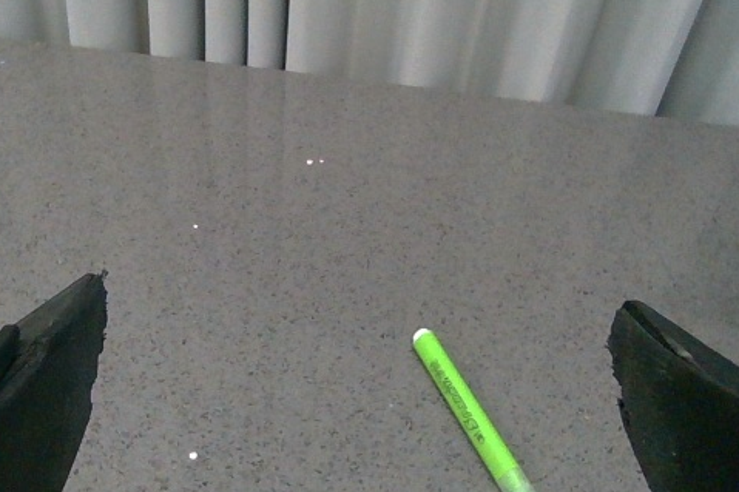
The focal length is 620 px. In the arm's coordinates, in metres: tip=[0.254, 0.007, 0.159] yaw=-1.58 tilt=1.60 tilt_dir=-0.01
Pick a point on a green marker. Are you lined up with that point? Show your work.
Green marker: pixel (511, 472)
Where the gripper would land if it went straight down: below the picture
Offset right in the picture ≈ 0.105 m
Offset up in the picture ≈ 0.122 m
Picture right, in the arm's axes = (cos(yaw), sin(yaw)) = (cos(-1.58), sin(-1.58)) = (-0.009, -1.000)
Picture up, in the arm's axes = (-sin(yaw), cos(yaw)) = (1.000, -0.009)
Move = offset right × picture right + offset up × picture up = 0.105 × (-0.009, -1.000) + 0.122 × (1.000, -0.009) = (0.121, -0.106) m
Target = tip + move = (0.254, 0.007) + (0.121, -0.106) = (0.375, -0.099) m
Length of the move = √(0.121² + (-0.106)²) = 0.161 m
Lined up (within 0.02 m)? 0.161 ≥ 0.02, so no
